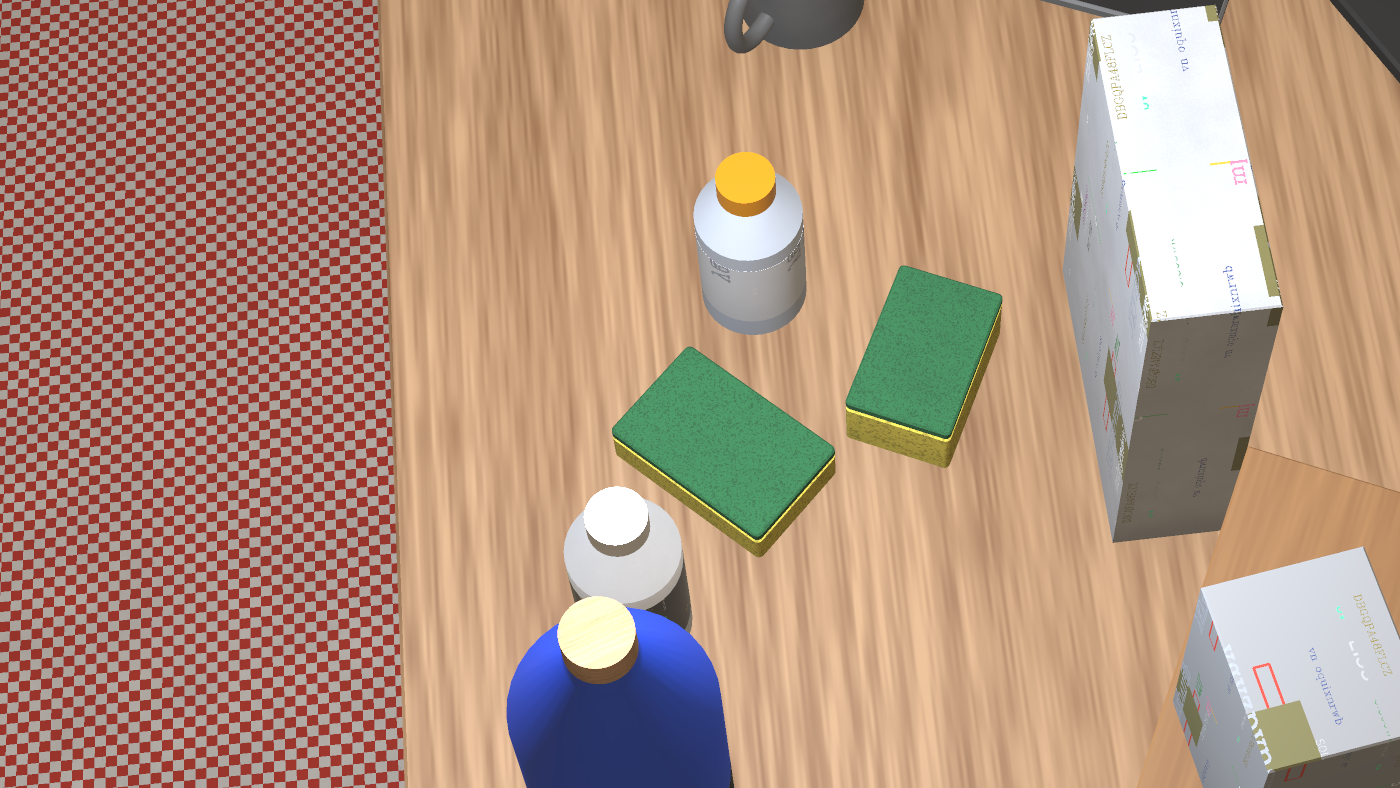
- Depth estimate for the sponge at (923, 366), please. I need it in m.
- 1.44 m
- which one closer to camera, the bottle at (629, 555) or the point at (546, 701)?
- The point at (546, 701)
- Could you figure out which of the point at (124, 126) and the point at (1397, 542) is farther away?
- The point at (124, 126)
